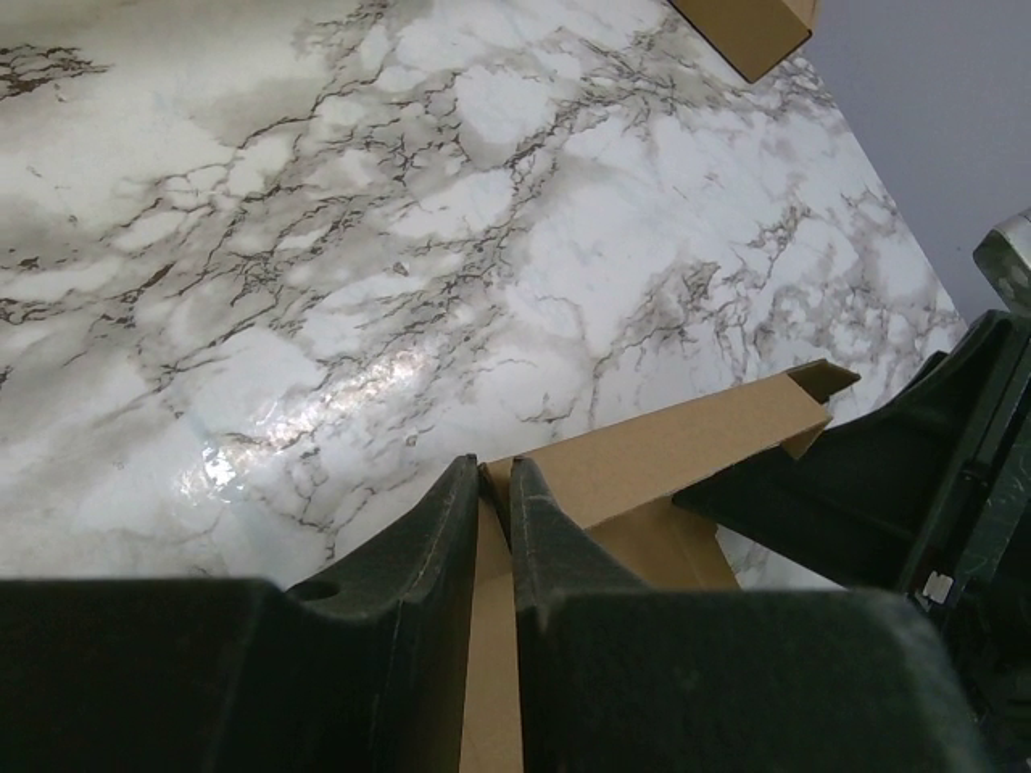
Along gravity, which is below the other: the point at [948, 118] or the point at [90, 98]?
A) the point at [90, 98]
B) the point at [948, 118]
A
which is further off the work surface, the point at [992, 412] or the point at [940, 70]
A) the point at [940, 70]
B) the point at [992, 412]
B
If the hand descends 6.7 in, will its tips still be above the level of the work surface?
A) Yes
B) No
B
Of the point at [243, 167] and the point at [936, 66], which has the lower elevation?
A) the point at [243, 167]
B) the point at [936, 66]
A
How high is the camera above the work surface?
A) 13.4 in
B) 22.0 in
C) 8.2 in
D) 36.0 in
C
